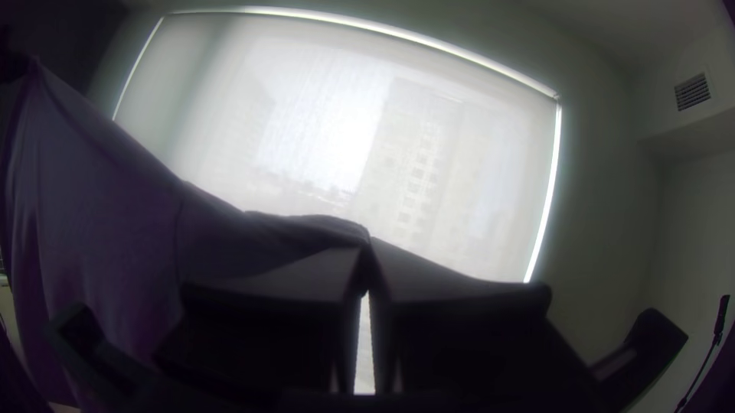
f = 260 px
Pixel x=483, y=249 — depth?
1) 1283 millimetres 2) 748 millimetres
2

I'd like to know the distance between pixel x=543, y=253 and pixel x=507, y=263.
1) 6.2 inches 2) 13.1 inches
1

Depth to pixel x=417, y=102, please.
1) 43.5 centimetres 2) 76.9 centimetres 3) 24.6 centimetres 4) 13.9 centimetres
2

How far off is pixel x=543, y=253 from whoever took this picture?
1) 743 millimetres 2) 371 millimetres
1

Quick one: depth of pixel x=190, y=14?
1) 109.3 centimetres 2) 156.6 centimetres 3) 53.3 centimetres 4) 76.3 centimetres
4

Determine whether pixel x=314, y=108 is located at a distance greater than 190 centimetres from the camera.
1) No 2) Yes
1

